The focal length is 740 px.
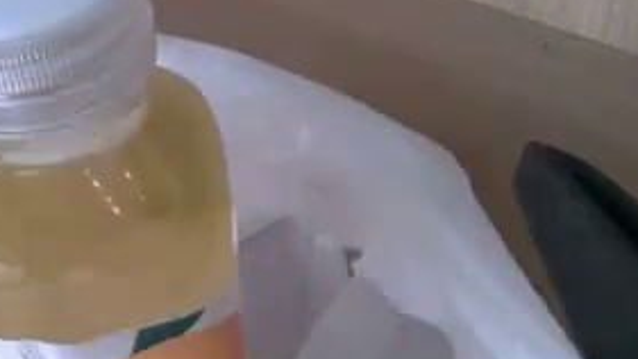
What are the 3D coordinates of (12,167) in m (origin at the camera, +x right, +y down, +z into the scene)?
(-0.052, -0.002, 0.118)

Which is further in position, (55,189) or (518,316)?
(518,316)

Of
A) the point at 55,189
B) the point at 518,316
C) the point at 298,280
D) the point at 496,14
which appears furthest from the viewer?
the point at 496,14

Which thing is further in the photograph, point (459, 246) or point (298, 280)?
point (298, 280)

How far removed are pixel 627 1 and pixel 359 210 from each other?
8.69 inches

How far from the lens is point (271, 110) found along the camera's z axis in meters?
0.20

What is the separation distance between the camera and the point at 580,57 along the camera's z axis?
1.306 feet

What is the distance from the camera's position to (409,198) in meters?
0.19

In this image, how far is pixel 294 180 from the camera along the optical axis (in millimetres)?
216

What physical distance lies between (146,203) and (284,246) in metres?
0.17

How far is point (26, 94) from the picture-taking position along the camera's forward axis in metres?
0.11

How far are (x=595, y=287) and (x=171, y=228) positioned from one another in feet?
0.22

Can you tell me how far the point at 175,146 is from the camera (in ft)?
0.44

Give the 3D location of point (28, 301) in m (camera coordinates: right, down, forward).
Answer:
(-0.052, 0.022, 0.125)

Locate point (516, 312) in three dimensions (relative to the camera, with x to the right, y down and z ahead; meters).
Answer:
(0.044, 0.031, 0.185)

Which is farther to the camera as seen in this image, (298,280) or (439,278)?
(298,280)

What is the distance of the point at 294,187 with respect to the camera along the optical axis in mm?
219

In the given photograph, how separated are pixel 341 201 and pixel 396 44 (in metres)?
0.23

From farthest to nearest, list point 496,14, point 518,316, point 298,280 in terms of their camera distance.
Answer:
point 496,14 > point 298,280 > point 518,316

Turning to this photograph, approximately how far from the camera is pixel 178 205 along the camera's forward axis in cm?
13.3

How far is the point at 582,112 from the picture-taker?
1.211ft

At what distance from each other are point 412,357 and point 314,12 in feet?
0.87

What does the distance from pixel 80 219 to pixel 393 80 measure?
0.29 metres
